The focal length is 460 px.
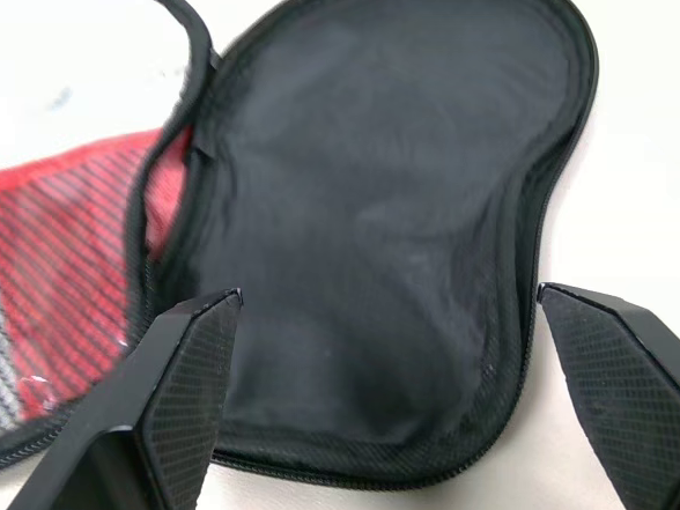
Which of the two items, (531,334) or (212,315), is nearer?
(212,315)

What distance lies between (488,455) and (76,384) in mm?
125

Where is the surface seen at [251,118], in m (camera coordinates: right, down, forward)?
(-0.041, -0.063, 0.213)

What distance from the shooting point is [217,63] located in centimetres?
23.9

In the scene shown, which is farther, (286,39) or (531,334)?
(286,39)

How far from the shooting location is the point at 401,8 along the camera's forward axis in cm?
25.7

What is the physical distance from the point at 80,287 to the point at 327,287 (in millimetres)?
87

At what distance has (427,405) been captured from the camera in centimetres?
12.8

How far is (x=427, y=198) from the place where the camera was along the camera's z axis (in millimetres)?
170

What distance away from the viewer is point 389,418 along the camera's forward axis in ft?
0.422

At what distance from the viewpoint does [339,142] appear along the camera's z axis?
196mm

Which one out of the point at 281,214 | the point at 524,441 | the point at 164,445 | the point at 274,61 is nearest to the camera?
the point at 164,445

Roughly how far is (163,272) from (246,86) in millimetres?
111

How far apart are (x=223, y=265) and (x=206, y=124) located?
0.265ft

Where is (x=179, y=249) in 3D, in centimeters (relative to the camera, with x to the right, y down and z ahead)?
(-6.1, -0.2, 17.2)

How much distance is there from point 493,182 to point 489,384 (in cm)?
7.9

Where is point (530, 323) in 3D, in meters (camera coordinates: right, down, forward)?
(0.058, 0.021, 0.138)

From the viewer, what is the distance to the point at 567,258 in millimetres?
147

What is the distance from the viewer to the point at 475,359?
0.130 metres

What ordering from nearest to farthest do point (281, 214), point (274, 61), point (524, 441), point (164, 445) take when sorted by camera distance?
point (164, 445)
point (524, 441)
point (281, 214)
point (274, 61)

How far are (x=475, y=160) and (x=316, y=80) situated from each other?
0.311 feet

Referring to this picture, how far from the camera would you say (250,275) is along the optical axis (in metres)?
0.162
